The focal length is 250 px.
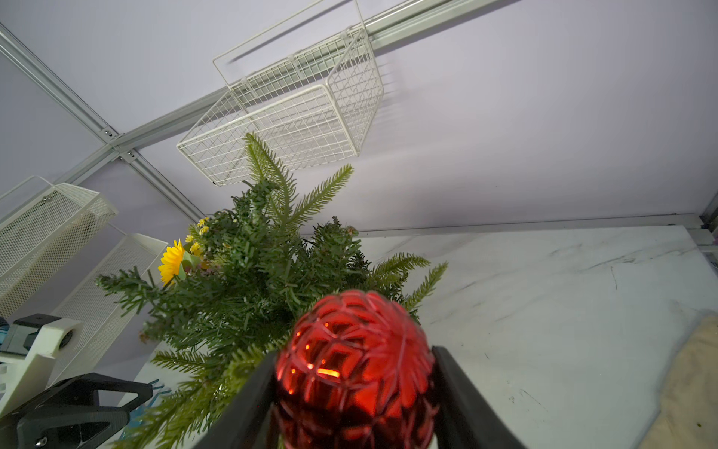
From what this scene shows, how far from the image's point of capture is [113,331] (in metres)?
0.550

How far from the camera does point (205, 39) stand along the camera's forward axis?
1.335 ft

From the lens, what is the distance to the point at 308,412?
0.066m

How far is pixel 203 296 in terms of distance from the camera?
16.1 cm

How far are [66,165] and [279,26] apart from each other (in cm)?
64.0

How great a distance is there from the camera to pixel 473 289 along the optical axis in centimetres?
45.5

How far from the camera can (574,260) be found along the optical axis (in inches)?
16.54

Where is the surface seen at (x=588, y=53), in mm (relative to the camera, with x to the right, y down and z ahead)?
(283, -187, 303)

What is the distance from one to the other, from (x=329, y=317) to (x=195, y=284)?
5.02 inches

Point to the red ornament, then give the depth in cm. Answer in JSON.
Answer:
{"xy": [356, 350], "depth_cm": 7.0}

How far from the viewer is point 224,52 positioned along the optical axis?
412 millimetres

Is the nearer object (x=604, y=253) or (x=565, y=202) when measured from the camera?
(x=604, y=253)

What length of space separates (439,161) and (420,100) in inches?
4.61

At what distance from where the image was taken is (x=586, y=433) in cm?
29.8

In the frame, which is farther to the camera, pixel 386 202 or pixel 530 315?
pixel 386 202

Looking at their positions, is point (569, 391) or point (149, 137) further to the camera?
point (149, 137)

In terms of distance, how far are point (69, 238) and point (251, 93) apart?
45.3 centimetres

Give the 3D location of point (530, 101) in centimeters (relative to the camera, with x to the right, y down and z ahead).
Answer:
(24.8, -15.6, 35.6)
